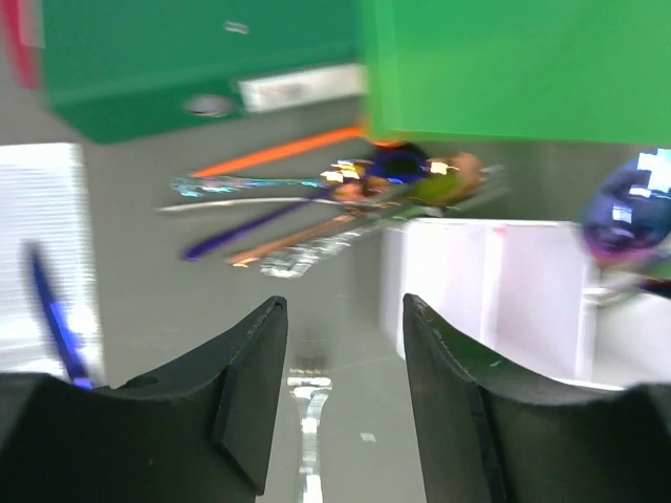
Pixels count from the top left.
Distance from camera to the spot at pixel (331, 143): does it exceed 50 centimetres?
no

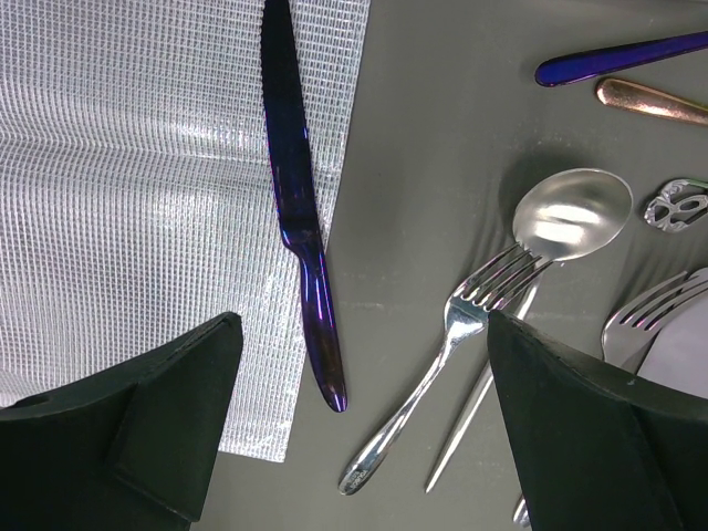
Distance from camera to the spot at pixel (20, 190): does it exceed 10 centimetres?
yes

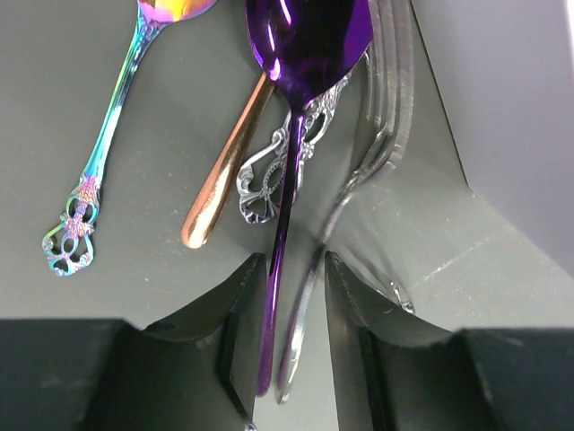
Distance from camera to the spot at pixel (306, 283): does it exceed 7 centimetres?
yes

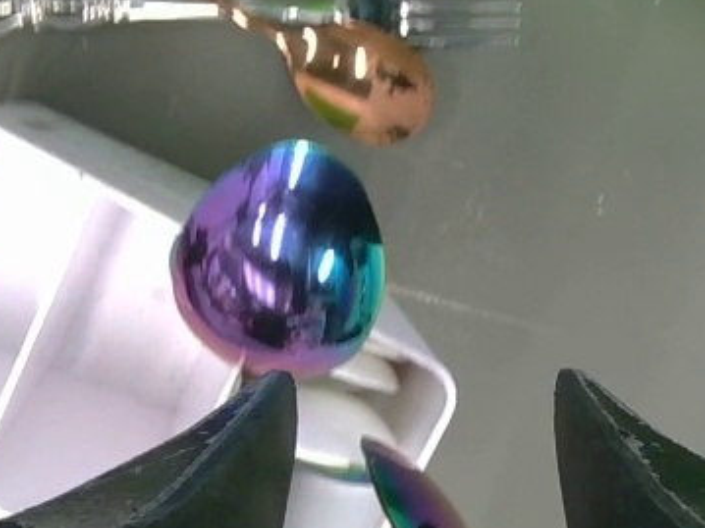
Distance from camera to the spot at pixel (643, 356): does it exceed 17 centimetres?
yes

